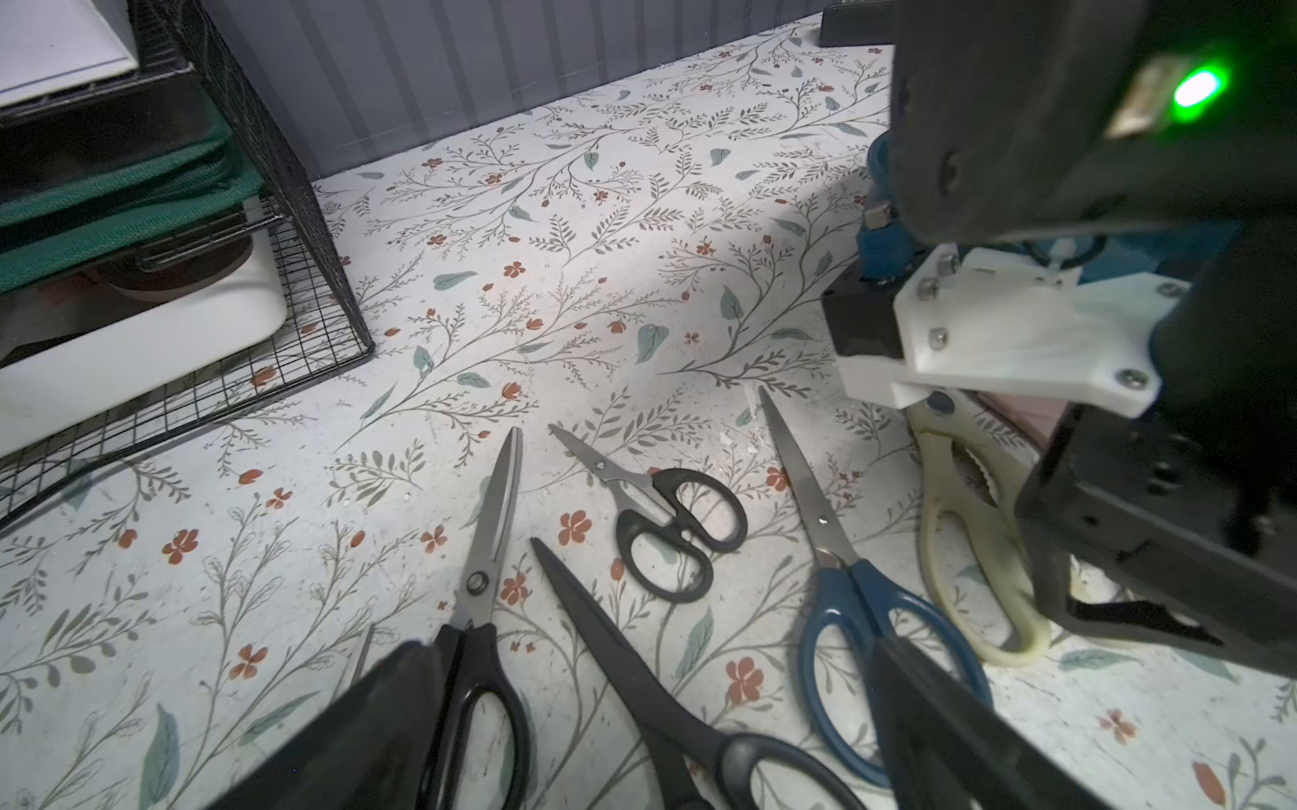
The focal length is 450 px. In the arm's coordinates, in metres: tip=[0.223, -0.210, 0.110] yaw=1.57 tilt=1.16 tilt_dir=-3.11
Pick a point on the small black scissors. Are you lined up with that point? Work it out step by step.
Small black scissors: at (659, 484)
Spot straight below the gripper: (666, 721)
Error right in the picture: about -0.001 m
Error up in the picture: about 0.093 m
Picture right, in the arm's axes = (cos(yaw), sin(yaw)) = (cos(1.57), sin(1.57)) = (0.001, 1.000)
Picture up, in the arm's axes = (-sin(yaw), cos(yaw)) = (-1.000, 0.001)
Move = error right * picture right + error up * picture up = -0.001 * (0.001, 1.000) + 0.093 * (-1.000, 0.001) = (-0.093, -0.001) m
Goal = tip + move = (0.223, -0.210) + (-0.093, -0.001) = (0.130, -0.211) m
Length of the move = sqrt((-0.093)^2 + (-0.001)^2) = 0.093 m
Lined up (within 0.02 m)? 0.093 >= 0.02, so no
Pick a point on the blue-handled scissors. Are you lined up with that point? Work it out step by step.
Blue-handled scissors: at (858, 597)
Spot straight below the gripper: (666, 721)
Error right in the picture: about 0.080 m
Error up in the picture: about 0.039 m
Picture right, in the arm's axes = (cos(yaw), sin(yaw)) = (cos(1.57), sin(1.57)) = (0.001, 1.000)
Picture up, in the arm's axes = (-sin(yaw), cos(yaw)) = (-1.000, 0.001)
Move = error right * picture right + error up * picture up = 0.080 * (0.001, 1.000) + 0.039 * (-1.000, 0.001) = (-0.039, 0.080) m
Goal = tip + move = (0.223, -0.210) + (-0.039, 0.080) = (0.184, -0.130) m
Length of the move = sqrt((-0.039)^2 + 0.080^2) = 0.089 m
Lined up (within 0.02 m)? 0.089 >= 0.02, so no
